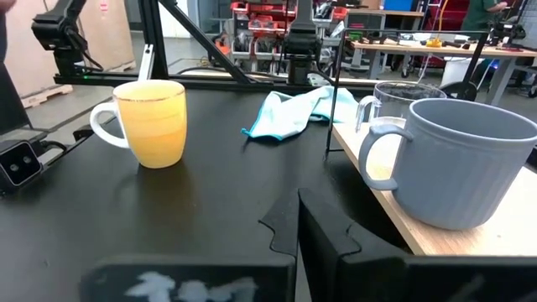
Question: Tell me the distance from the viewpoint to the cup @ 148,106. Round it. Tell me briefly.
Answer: Maybe 12 inches.

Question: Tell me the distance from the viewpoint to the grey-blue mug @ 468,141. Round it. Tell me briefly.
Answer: Maybe 7 inches.

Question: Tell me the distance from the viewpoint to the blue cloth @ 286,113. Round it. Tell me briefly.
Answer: Maybe 21 inches.

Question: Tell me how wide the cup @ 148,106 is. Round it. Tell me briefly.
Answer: About 5 inches, judging by the image.

